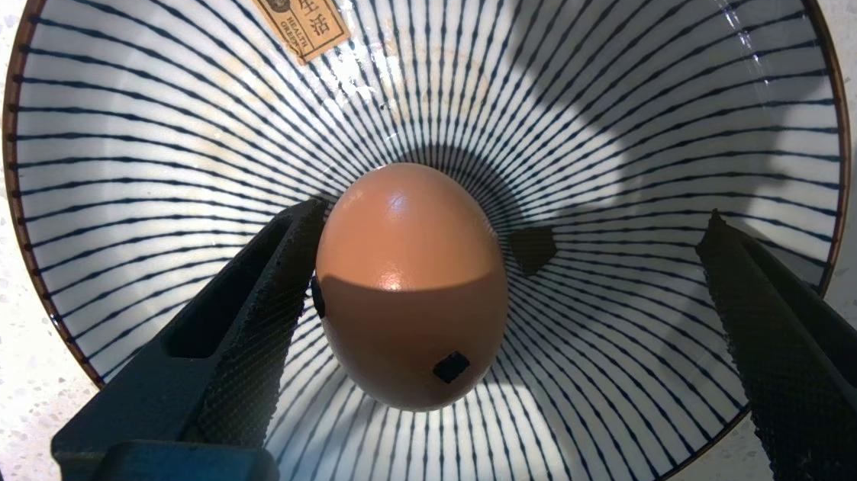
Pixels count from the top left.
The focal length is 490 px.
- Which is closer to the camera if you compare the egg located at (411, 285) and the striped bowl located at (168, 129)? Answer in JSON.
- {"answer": "egg"}
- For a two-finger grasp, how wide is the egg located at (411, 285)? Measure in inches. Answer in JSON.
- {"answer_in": 1.5}
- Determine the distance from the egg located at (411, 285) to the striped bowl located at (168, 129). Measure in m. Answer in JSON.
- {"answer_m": 0.074}
